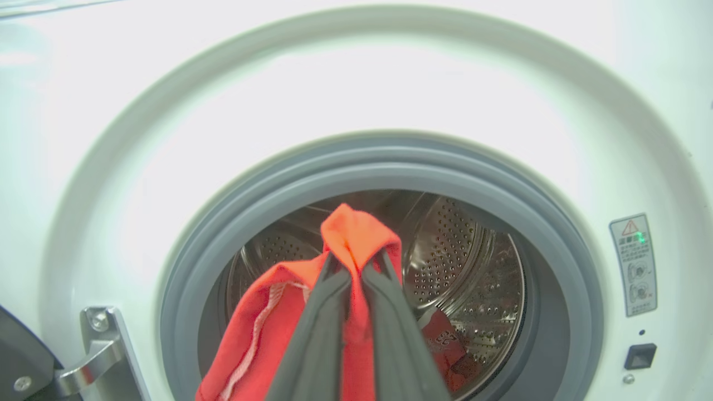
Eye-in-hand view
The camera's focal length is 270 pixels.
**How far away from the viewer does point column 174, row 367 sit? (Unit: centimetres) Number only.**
19.6

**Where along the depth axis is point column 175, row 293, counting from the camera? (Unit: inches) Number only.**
7.1

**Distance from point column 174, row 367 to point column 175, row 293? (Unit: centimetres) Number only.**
6.4

